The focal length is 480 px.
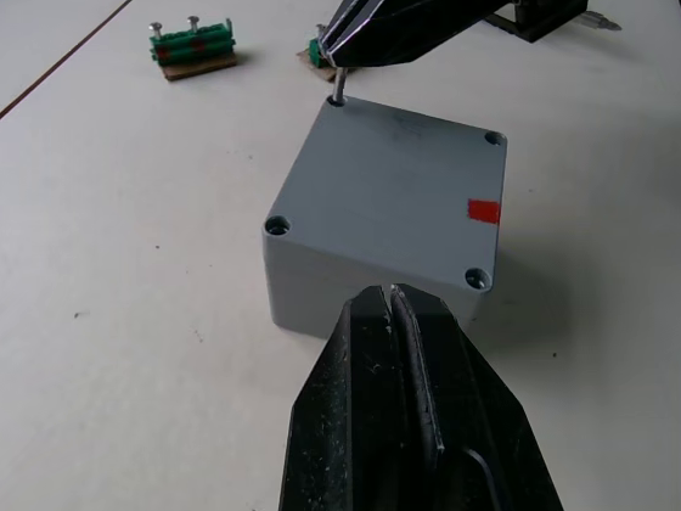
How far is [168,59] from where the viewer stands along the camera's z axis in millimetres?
274

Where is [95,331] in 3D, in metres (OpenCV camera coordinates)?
(-0.094, 0.029, 0.183)

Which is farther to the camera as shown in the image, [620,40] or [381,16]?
[620,40]

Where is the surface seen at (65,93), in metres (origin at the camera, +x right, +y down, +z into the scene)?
(-0.152, -0.090, 0.264)

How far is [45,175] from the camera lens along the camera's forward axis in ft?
0.75

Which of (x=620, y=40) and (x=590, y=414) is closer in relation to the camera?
(x=590, y=414)

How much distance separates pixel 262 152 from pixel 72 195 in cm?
9.2

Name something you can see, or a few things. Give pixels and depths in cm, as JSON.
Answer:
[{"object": "small screw", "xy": [336, 91], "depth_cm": 18.0}, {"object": "lid", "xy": [390, 185], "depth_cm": 15.9}]

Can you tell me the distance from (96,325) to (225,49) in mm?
185

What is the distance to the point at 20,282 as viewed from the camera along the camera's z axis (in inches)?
7.59

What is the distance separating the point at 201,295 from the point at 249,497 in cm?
8.0

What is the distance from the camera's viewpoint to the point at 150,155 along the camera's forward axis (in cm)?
24.0

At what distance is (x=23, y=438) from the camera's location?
159 mm

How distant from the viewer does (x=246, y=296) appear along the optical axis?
0.20 m

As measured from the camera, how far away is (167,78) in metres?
0.28

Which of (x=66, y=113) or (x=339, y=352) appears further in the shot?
(x=66, y=113)

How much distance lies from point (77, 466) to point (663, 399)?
215 mm

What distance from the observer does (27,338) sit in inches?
7.06
